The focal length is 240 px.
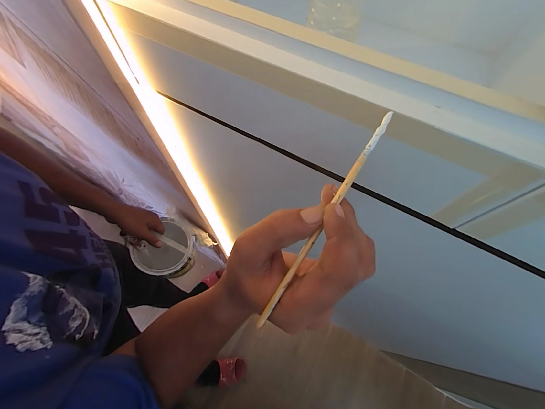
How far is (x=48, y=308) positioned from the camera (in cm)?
23.5

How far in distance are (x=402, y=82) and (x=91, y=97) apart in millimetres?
452

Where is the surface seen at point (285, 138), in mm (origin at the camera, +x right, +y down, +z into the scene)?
(15, -77, 276)

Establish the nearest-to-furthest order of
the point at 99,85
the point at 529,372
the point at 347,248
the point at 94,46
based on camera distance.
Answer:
the point at 347,248, the point at 94,46, the point at 99,85, the point at 529,372

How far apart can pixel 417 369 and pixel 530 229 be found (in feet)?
4.59

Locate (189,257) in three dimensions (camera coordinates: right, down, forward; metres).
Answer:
(-0.244, 0.155, 0.691)

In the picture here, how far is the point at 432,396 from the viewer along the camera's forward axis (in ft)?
5.06

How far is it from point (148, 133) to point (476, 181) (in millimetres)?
435

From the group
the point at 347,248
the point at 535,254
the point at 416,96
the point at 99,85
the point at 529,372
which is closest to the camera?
the point at 347,248

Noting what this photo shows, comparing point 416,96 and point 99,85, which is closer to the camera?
point 416,96

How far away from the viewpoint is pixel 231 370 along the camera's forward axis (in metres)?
1.16

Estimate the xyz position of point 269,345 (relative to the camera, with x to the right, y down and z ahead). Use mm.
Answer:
(-18, 756, 1262)

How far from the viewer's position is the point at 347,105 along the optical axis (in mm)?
198

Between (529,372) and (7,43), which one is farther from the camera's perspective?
(529,372)

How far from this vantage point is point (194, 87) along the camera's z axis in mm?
283

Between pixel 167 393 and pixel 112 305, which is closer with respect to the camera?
pixel 167 393

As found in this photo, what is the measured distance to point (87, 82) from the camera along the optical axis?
0.35 m

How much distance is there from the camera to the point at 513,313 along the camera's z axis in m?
0.54

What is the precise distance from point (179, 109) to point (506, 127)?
494mm

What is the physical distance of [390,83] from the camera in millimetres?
185

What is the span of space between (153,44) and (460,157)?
319mm

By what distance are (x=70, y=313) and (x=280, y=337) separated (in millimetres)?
1219

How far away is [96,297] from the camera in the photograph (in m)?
0.33
